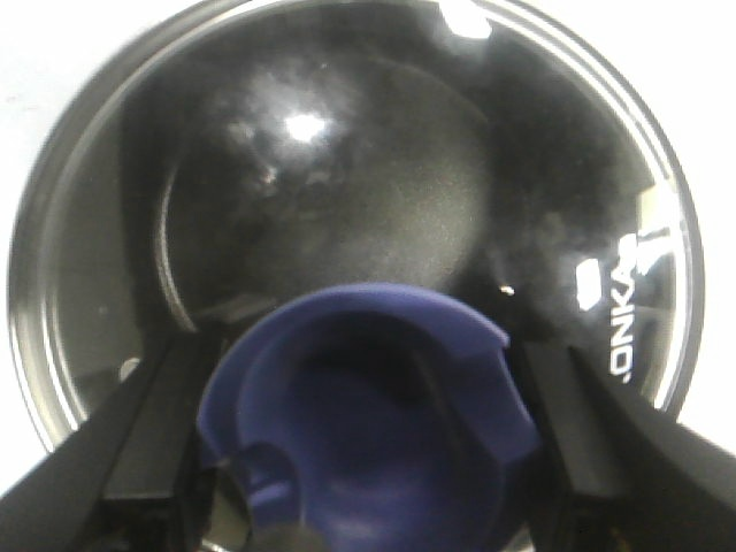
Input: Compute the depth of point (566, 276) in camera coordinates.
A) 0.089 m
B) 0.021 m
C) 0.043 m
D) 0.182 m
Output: D
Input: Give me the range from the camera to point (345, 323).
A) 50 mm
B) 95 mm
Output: B
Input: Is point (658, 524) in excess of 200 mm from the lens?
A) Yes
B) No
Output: B
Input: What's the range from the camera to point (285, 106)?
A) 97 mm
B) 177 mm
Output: B
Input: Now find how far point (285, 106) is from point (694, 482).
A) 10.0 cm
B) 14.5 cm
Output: B
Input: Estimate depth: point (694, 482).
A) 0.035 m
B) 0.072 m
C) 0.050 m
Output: B
